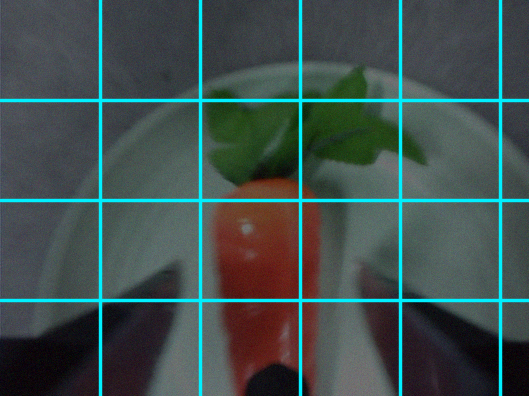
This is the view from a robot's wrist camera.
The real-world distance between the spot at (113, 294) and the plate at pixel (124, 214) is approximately 1.5 inches.
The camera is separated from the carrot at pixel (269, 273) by 4.7 inches.
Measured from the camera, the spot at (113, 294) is 6.7 inches away.
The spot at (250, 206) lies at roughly 4.9 inches from the camera.
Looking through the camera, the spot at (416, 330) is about 3.6 inches away.
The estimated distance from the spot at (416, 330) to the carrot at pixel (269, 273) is 1.8 inches.
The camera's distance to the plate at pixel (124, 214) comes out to 7.0 inches.
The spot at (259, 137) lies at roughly 5.9 inches from the camera.
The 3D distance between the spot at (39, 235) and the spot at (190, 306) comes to 3.4 inches.
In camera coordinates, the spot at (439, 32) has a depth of 6.5 inches.
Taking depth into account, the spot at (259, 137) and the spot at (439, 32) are 3.7 inches apart.
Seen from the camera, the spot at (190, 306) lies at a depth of 6.4 inches.
